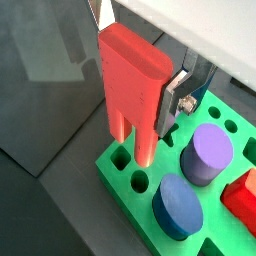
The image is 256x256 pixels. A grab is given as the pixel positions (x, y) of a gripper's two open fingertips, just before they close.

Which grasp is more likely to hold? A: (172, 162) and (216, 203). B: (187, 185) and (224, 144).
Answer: B

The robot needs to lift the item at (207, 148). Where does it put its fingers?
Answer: [[182, 136], [225, 183]]

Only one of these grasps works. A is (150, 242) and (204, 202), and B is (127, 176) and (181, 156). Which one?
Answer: A

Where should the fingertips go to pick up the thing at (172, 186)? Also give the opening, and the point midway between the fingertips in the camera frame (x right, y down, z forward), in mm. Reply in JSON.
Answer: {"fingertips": [[143, 225], [198, 191]], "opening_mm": 80, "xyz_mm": [59, 73, 193]}

